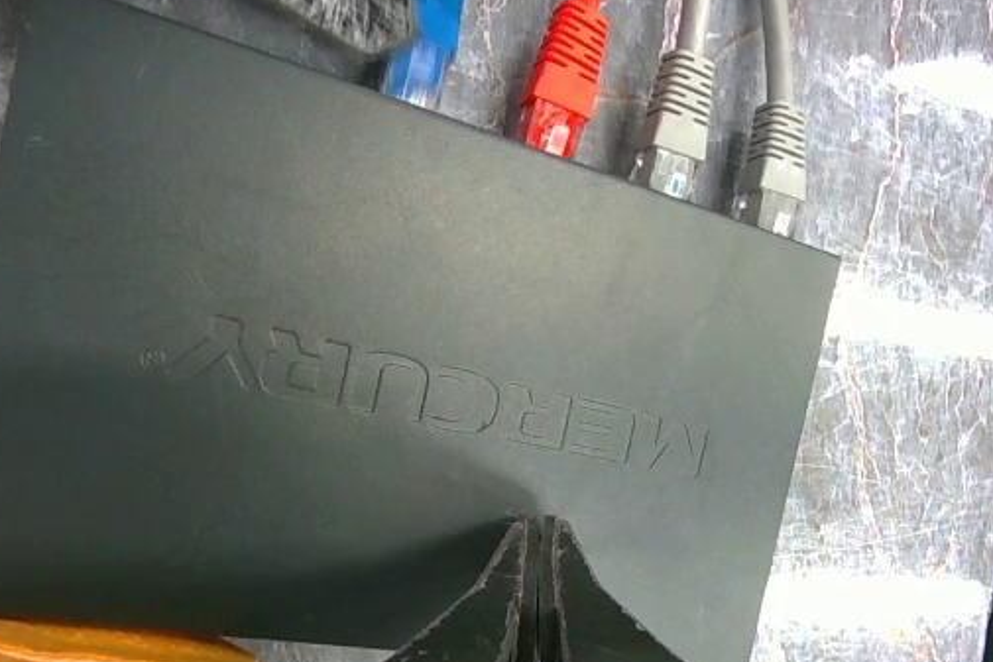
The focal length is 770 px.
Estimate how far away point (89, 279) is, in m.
0.121
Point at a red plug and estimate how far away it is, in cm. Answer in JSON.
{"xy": [561, 97], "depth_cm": 15.3}
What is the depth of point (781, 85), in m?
0.177
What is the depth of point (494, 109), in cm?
16.6
